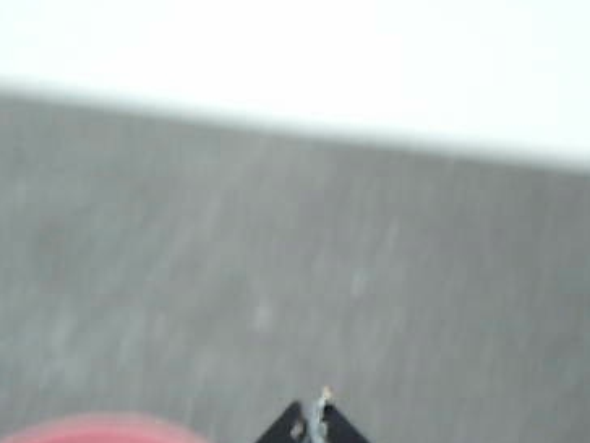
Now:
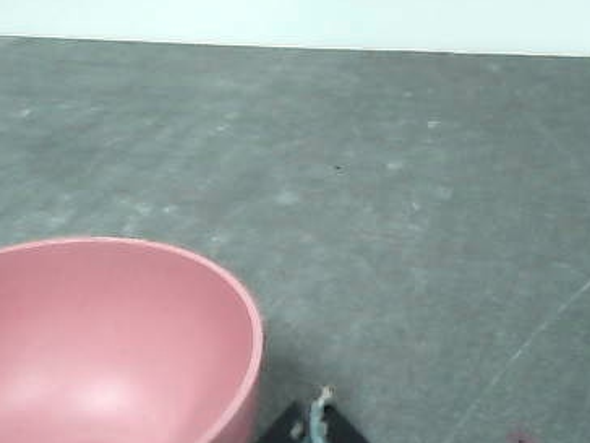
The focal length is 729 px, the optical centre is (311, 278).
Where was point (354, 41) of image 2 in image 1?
[330, 115]
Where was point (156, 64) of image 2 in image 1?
[143, 130]
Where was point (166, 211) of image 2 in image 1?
[156, 329]
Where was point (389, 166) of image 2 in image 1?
[356, 281]
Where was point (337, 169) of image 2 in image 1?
[310, 283]
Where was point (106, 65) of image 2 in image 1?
[95, 129]
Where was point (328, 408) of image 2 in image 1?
on the gripper
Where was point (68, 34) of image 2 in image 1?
[57, 84]
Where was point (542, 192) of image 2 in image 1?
[486, 322]
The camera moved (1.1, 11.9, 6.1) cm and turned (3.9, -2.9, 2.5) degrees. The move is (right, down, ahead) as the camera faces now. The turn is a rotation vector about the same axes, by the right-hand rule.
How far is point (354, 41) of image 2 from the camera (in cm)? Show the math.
In image 1: (330, 115)
Lens distortion: small
With the camera's turn undone = (330, 115) rotated by (-3.9, 2.9, -2.5) degrees = (361, 165)
Parallax in y = 165 − 41 = 124 px
Pixels from centre = 165 − 278 = -113 px
Depth = (focal length × move down − pixels from centre × move ahead) / parallax = (729 × 11.9 − (-113) × 6.1) / 124 = (8675.1 − (-689.3)) / 124 = 9364.4 / 124 = 75.5 cm
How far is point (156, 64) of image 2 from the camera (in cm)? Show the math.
In image 1: (143, 130)
Lens distortion: small
With the camera's turn undone = (143, 130) rotated by (-3.9, 2.9, -2.5) degrees = (178, 189)
Parallax in y = 189 − 64 = 125 px
Pixels from centre = 189 − 278 = -89 px
Depth = (focal length × move down − pixels from centre × move ahead) / parallax = (729 × 11.9 − (-89) × 6.1) / 125 = (8675.1 − (-542.9)) / 125 = 9218 / 125 = 73.7 cm
